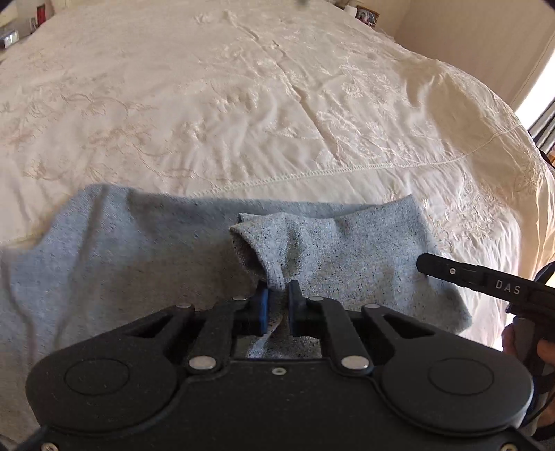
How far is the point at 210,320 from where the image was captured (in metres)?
0.080

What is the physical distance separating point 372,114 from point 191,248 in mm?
427

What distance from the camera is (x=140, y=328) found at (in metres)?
0.074

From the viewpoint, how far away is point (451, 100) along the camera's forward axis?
543 mm

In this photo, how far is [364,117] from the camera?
0.436m

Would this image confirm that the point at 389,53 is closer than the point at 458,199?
No

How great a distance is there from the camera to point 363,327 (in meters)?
0.087

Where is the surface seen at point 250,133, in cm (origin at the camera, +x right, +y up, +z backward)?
(-4.0, 12.2, -32.1)

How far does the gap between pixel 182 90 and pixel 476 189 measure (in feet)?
1.905

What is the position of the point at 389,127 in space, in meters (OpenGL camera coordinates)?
(0.211, 0.194, -0.449)

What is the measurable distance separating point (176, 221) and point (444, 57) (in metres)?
2.373

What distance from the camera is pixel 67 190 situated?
0.681ft

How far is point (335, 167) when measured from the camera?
0.327 metres

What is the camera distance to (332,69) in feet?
1.707

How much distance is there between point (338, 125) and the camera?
392 mm

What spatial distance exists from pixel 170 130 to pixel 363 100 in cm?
39.0

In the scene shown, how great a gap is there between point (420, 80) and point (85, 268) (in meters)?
0.850

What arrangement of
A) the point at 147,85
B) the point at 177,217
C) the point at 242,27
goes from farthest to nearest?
the point at 242,27 → the point at 147,85 → the point at 177,217

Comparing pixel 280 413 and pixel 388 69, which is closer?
pixel 280 413

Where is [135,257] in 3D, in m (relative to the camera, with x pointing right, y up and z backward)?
(-0.122, -0.026, -0.192)

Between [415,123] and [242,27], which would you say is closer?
[415,123]

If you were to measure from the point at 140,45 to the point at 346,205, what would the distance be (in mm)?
565

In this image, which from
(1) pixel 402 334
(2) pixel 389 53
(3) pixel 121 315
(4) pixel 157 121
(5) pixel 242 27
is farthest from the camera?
(2) pixel 389 53
